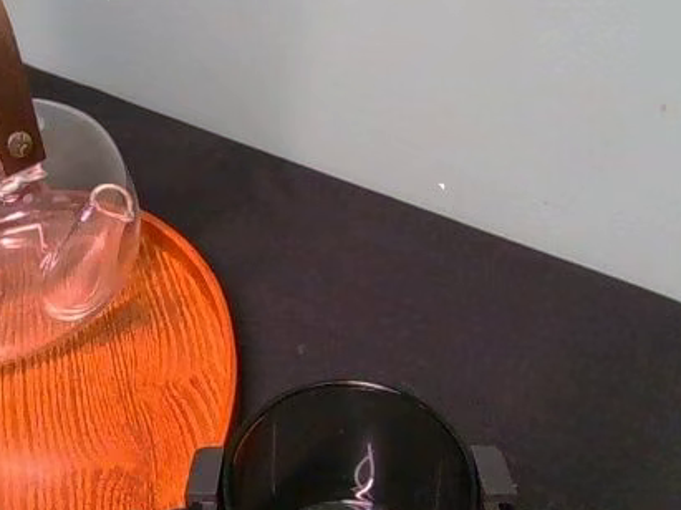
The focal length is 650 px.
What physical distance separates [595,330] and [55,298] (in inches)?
9.38

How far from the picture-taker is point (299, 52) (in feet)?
1.317

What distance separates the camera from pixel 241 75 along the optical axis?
0.440 meters

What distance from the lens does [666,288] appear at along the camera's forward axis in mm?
330

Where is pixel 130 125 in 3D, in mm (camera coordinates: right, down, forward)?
(-160, -98, 493)

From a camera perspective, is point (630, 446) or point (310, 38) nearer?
point (630, 446)

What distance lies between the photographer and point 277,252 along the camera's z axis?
35.3cm

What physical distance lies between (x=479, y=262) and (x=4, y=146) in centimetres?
23.1

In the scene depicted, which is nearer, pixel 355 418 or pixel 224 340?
pixel 355 418

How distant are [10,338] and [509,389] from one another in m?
0.205

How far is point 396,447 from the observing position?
18.9 centimetres

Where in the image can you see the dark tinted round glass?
[350,484]

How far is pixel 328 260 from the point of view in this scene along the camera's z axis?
0.348 m

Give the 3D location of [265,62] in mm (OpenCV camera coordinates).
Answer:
(-48, -124, 421)

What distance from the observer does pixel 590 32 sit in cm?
29.7

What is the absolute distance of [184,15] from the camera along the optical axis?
0.449 metres

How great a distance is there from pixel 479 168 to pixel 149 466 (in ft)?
0.757

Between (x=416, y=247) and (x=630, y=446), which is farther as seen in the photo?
(x=416, y=247)
